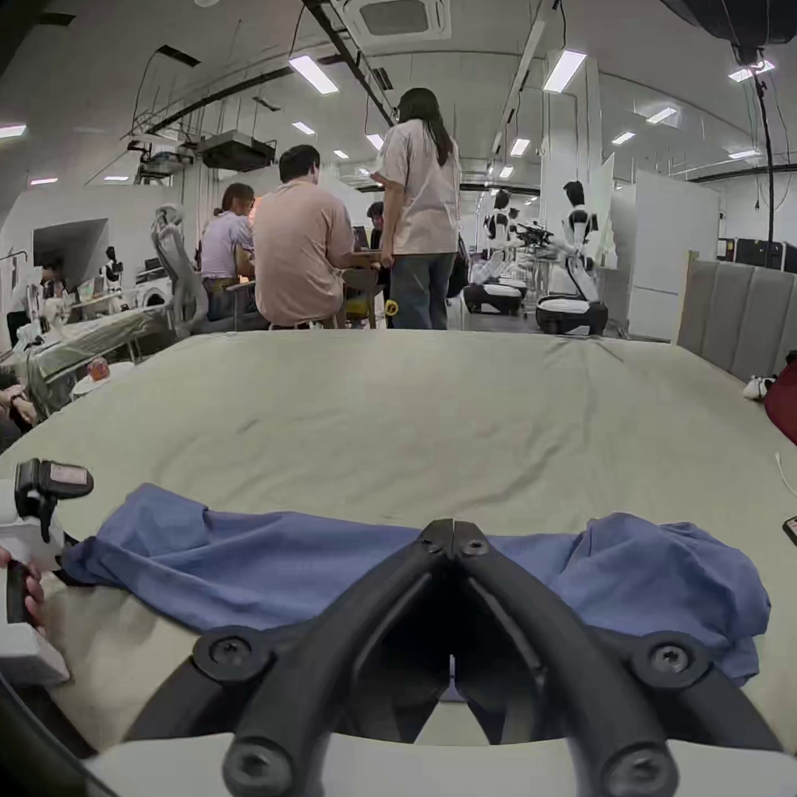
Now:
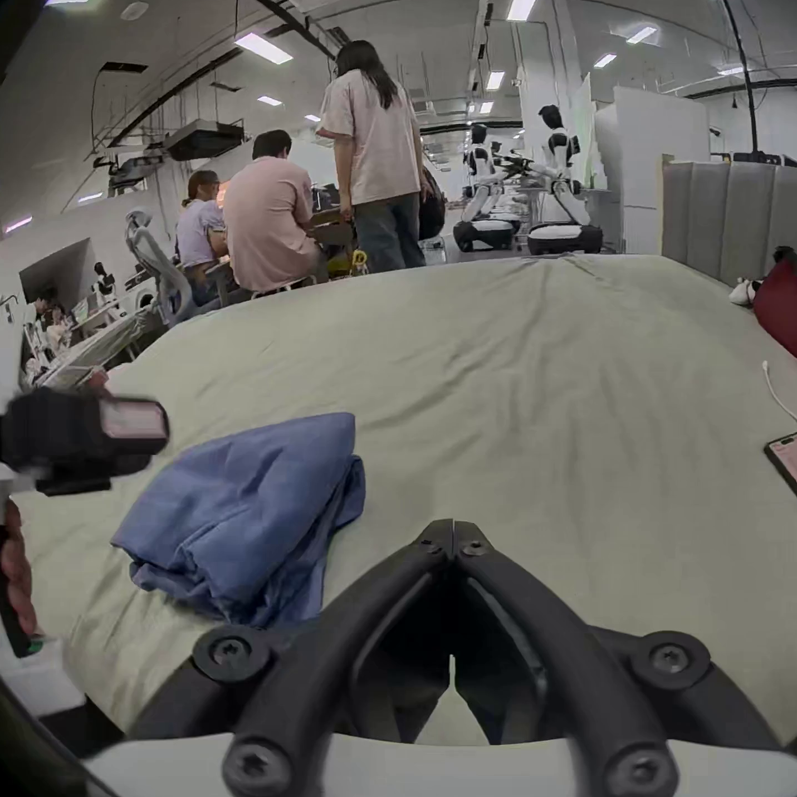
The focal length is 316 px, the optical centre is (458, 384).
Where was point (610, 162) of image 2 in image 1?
[624, 242]
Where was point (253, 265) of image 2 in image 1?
[277, 294]
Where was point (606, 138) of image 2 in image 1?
[622, 218]
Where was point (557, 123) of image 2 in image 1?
[579, 200]
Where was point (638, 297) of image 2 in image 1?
[669, 390]
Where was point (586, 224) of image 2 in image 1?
[594, 300]
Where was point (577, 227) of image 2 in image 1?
[586, 303]
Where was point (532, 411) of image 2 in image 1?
[615, 497]
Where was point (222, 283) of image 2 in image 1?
[240, 303]
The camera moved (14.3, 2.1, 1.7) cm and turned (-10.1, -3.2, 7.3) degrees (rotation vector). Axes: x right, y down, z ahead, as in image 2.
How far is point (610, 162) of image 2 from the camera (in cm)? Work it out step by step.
In image 1: (624, 242)
Lens distortion: too large to triangulate
Depth by eye ≈ 243.4 cm
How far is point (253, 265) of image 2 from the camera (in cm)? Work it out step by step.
In image 1: (277, 294)
Lens distortion: too large to triangulate
Depth by eye ≈ 118.8 cm
